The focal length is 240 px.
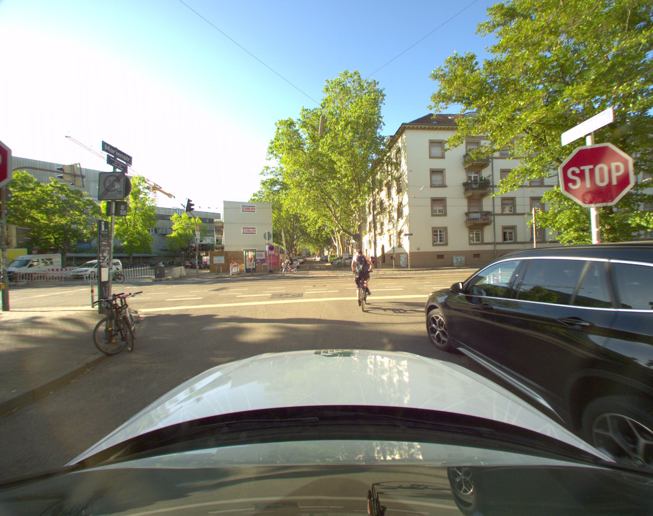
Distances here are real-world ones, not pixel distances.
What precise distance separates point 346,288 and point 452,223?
20241 millimetres

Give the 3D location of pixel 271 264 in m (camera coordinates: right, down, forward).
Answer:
(-7.54, 1.02, 30.72)

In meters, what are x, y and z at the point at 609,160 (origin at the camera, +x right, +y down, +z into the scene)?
(4.09, -1.39, 3.58)

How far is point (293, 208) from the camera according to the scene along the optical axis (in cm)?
3452

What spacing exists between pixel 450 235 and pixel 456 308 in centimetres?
2607

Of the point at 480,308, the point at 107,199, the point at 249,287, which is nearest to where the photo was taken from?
the point at 480,308

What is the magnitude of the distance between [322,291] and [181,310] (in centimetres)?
541

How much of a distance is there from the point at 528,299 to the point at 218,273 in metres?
28.7

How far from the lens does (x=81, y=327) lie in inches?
233

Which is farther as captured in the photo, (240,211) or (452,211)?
(240,211)

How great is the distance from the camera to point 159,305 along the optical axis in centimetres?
934

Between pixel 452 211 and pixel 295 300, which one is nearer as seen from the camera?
pixel 295 300

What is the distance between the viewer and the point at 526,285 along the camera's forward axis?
7.87 feet

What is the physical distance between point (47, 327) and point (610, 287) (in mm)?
9869

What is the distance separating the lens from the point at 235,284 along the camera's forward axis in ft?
51.9

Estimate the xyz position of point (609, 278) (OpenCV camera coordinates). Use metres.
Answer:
(1.96, 0.15, 1.72)

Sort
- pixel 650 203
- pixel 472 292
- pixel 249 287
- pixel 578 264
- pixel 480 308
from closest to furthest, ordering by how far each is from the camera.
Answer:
pixel 578 264 < pixel 480 308 < pixel 472 292 < pixel 650 203 < pixel 249 287

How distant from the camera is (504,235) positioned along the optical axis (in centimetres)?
3041

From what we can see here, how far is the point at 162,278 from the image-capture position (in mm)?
22281

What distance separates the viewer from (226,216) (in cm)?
3062

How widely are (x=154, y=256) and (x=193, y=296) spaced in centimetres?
5376

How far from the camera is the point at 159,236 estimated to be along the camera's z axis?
64.8m

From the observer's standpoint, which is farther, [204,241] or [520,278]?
[204,241]
